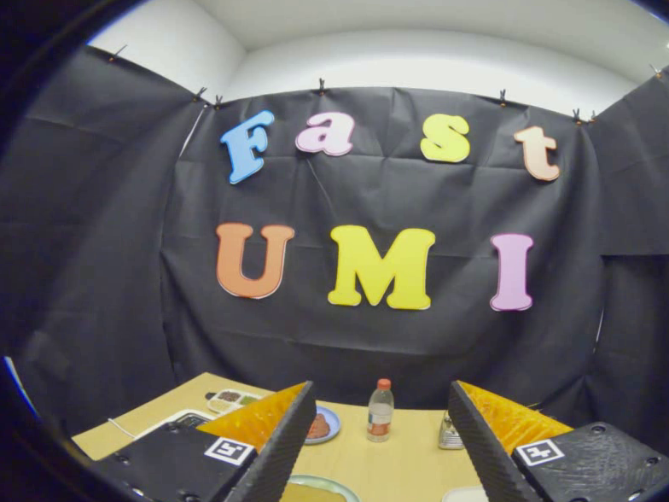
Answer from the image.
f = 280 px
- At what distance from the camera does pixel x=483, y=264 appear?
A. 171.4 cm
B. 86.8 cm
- B.
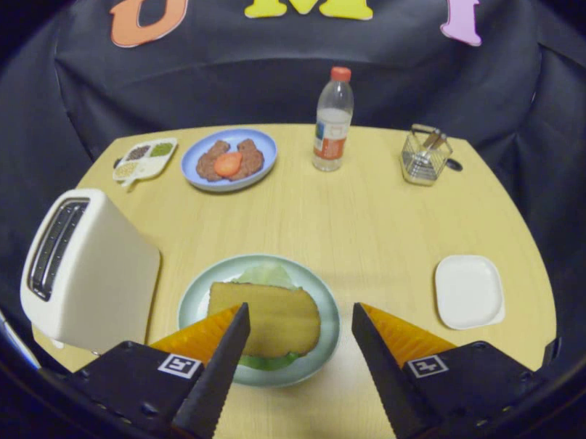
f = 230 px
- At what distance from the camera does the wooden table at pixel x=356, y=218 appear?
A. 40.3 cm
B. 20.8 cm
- A.
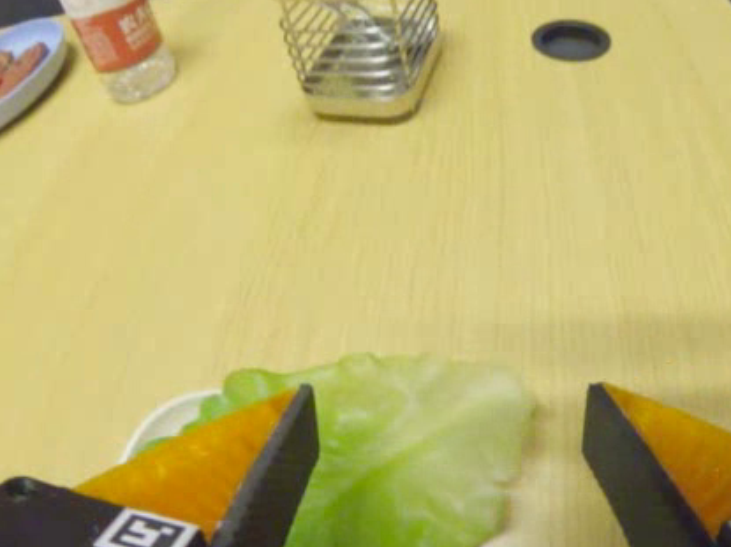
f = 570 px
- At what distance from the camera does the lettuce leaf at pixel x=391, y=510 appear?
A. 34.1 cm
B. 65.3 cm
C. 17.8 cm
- C.
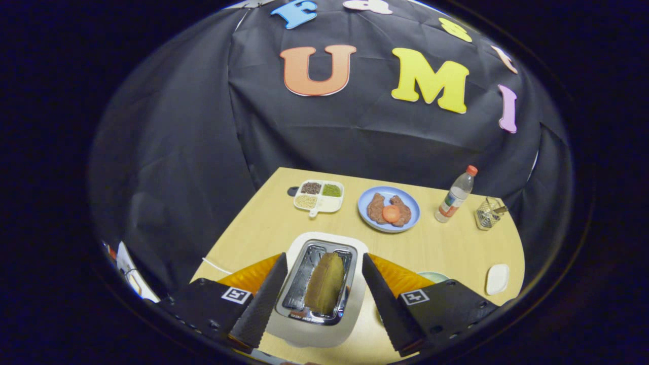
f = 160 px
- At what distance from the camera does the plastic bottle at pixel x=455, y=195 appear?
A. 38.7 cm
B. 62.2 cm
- A.
